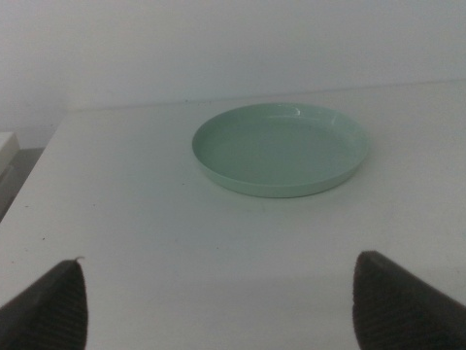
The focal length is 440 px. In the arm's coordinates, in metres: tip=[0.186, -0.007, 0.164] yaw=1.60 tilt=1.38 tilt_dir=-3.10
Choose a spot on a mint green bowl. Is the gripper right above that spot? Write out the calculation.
Mint green bowl: pixel (278, 150)
Spot straight below the gripper: below the picture
Offset right in the picture ~ 0.067 m
Offset up in the picture ~ 0.333 m
Picture right, in the arm's axes = (cos(yaw), sin(yaw)) = (cos(1.60), sin(1.60)) = (-0.029, 1.000)
Picture up, in the arm's axes = (-sin(yaw), cos(yaw)) = (-1.000, -0.029)
Move = offset right * picture right + offset up * picture up = 0.067 * (-0.029, 1.000) + 0.333 * (-1.000, -0.029) = (-0.335, 0.057) m
New position = tip + move = (0.186, -0.007) + (-0.335, 0.057) = (-0.149, 0.050) m
Distance to move = sqrt((-0.335)**2 + 0.057**2) = 0.340 m
Lined up (within 0.02 m)? 0.340 >= 0.02, so no
